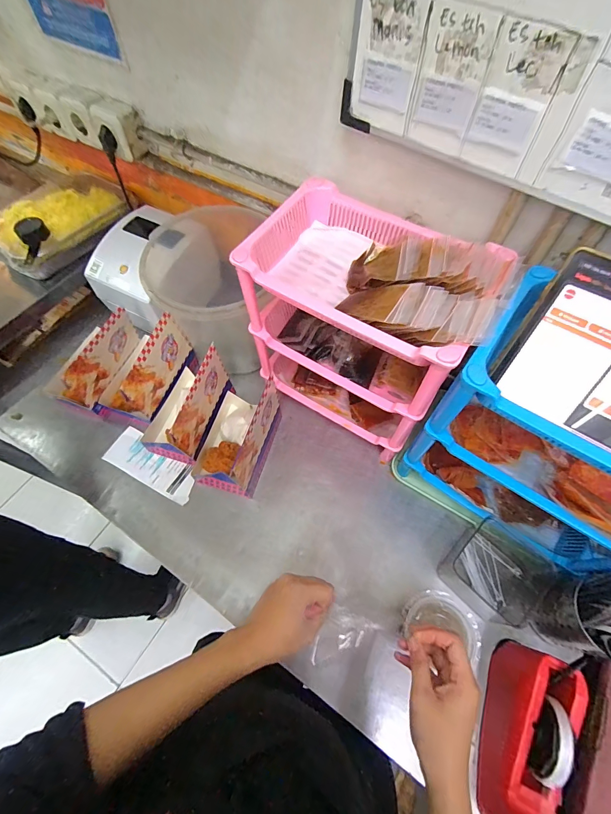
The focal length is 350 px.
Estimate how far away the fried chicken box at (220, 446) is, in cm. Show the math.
Edge pixels: (270, 380), (226, 491)
Real size ≈ 20.8 cm
Size in pixels = √((270 - 226)² + (491 - 380)²) = 119 px
Depth = focal length · real size / size in pixels = 350 · 20.8 / 119 = 61.2 cm
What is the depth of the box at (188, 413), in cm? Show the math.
Edge pixels: (214, 346), (161, 455)
Real size ≈ 22.0 cm
Size in pixels = √((214 - 161)² + (455 - 346)²) = 121 px
Depth = focal length · real size / size in pixels = 350 · 22.0 / 121 = 63.6 cm
